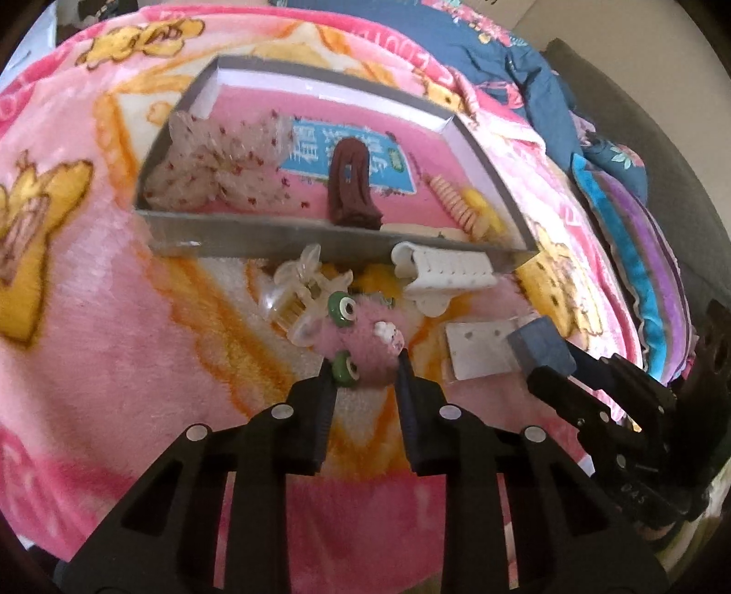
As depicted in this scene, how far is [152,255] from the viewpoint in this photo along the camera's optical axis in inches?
4.99

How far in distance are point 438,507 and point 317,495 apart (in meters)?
0.082

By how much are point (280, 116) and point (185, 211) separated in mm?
91

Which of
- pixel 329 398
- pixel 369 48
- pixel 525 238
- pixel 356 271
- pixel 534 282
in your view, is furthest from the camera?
pixel 369 48

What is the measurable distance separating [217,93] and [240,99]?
1.16 inches

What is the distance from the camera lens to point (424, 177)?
25.5 centimetres

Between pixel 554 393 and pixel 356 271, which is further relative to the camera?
pixel 356 271

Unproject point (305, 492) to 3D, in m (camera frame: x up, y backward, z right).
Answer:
(-0.095, -0.111, -0.029)

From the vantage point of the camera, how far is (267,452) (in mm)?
61

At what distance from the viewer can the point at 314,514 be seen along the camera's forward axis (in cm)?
10.8

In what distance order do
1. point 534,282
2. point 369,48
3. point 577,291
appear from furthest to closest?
point 369,48, point 577,291, point 534,282

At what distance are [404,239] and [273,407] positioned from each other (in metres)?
0.115

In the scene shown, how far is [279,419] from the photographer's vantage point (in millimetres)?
74

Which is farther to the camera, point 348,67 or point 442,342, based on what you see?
point 348,67

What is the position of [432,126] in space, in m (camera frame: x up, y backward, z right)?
(0.226, -0.320, 0.090)

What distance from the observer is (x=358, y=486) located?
0.123 metres

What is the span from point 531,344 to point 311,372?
121mm

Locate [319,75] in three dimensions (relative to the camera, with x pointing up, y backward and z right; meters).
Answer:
(0.241, -0.235, -0.050)

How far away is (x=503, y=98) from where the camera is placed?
0.513 metres

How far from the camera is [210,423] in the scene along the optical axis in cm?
10.7

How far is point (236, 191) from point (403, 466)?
0.178 meters

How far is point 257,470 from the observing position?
55 millimetres

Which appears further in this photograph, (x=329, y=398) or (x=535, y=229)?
(x=535, y=229)
